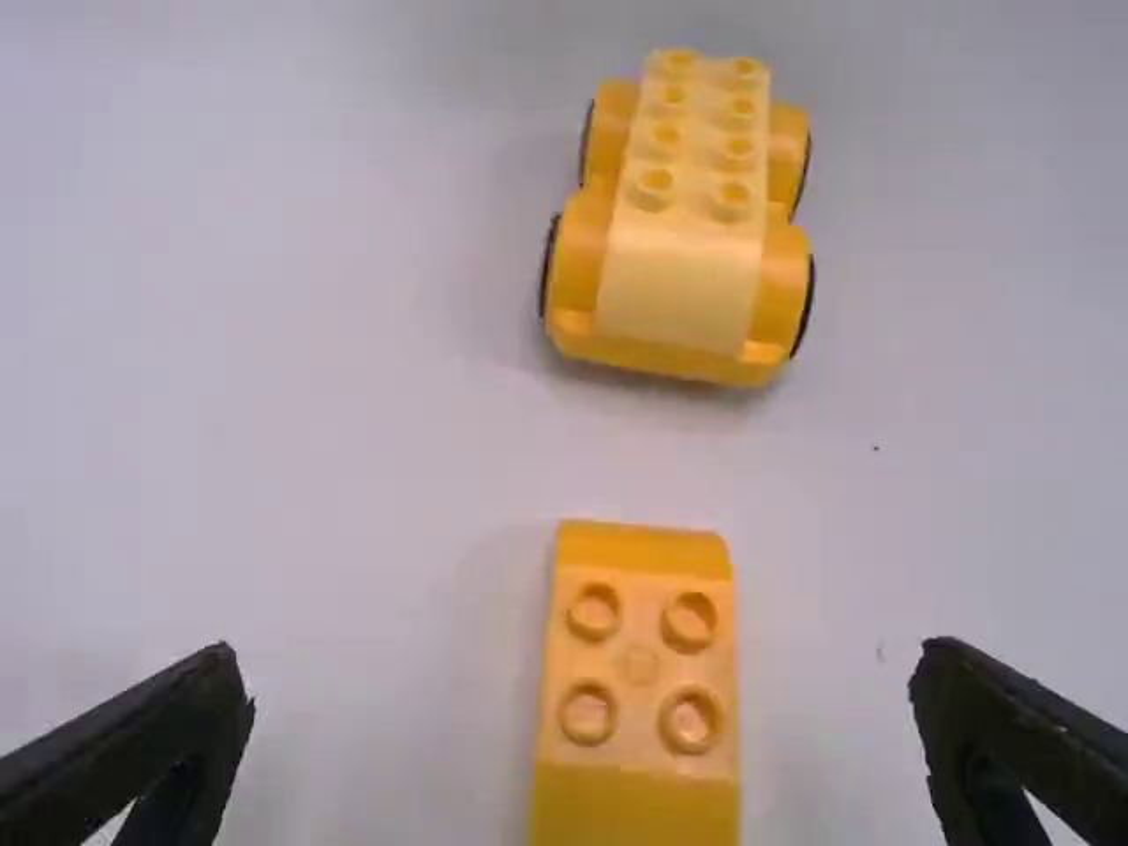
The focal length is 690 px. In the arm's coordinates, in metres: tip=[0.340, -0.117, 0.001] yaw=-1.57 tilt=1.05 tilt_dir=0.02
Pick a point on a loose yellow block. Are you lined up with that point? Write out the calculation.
Loose yellow block: at (642, 697)
Where the gripper would land if it went straight down: (586, 706)
Error right in the picture ≈ 0.009 m
Error up in the picture ≈ 0.001 m
Picture right, in the arm's axes = (cos(yaw), sin(yaw)) = (cos(-1.57), sin(-1.57)) = (0.001, -1.000)
Picture up, in the arm's axes = (-sin(yaw), cos(yaw)) = (1.000, 0.001)
Move = error right × picture right + error up × picture up = 0.009 × (0.001, -1.000) + 0.001 × (1.000, 0.001) = (0.001, -0.009) m
Goal = tip + move = (0.340, -0.117) + (0.001, -0.009) = (0.341, -0.126) m
Length of the move = √(0.001² + (-0.009)²) = 0.009 m
Lined up (within 0.02 m)? 0.009 < 0.02, so yes
